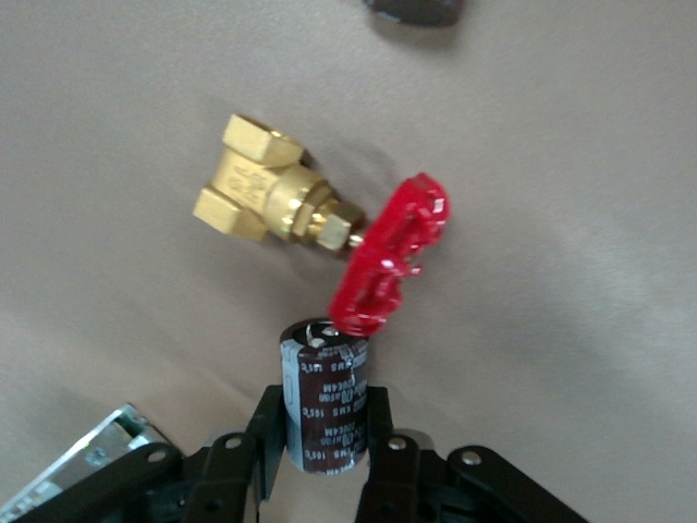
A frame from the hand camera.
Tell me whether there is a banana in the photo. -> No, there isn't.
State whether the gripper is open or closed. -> Closed around a dark cylinder
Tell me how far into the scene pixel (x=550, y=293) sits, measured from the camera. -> ~15.2 centimetres.
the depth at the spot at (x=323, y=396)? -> ~13.7 centimetres.
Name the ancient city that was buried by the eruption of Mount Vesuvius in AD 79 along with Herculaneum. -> Pompeii
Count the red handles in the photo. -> There is one red handle.
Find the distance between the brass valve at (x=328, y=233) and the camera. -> ~12.6 centimetres.
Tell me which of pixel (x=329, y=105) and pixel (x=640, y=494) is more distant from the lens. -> Pixel (x=640, y=494).
